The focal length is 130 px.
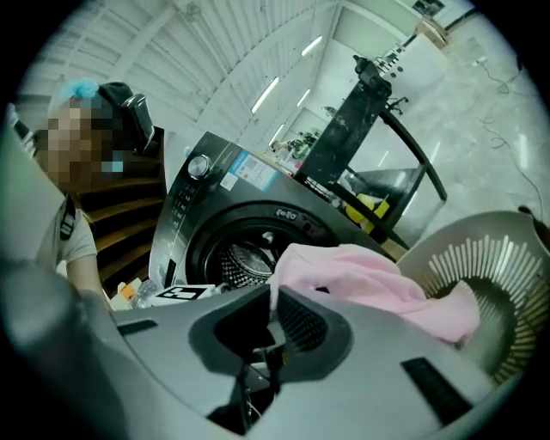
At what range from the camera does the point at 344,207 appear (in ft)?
2.734

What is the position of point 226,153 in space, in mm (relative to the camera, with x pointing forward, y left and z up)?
(302, 130, 173)

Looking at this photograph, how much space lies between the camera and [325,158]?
430mm

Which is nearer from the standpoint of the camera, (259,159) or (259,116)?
(259,159)

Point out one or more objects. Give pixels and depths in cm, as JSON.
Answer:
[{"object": "washing machine", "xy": [230, 252], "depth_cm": 80.3}]

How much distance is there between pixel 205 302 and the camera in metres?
0.064

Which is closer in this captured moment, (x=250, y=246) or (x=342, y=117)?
(x=342, y=117)

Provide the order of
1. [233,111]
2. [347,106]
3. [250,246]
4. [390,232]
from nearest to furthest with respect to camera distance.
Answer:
[347,106]
[390,232]
[250,246]
[233,111]

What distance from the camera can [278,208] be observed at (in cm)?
32.4

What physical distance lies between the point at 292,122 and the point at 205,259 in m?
6.189

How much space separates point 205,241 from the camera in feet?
1.093

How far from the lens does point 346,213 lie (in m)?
0.753

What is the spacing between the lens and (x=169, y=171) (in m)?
1.423

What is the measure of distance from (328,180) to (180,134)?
2.060 m

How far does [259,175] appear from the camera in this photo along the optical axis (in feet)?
1.006

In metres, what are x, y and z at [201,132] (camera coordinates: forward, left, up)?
(1.823, 1.310, 1.523)

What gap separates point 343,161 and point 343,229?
267 millimetres

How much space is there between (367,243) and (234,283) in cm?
69.2
